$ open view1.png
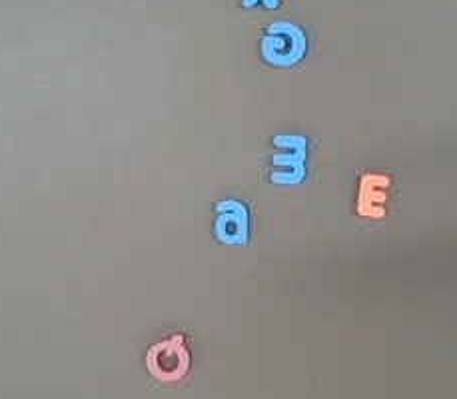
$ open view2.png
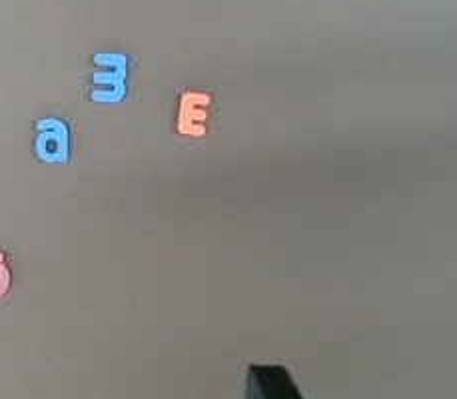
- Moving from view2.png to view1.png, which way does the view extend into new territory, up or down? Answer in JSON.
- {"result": "up"}
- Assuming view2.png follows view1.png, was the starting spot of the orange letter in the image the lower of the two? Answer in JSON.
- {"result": "yes"}
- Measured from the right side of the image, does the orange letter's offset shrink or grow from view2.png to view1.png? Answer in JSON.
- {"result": "shrink"}
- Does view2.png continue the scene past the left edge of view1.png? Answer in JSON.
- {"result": "no"}
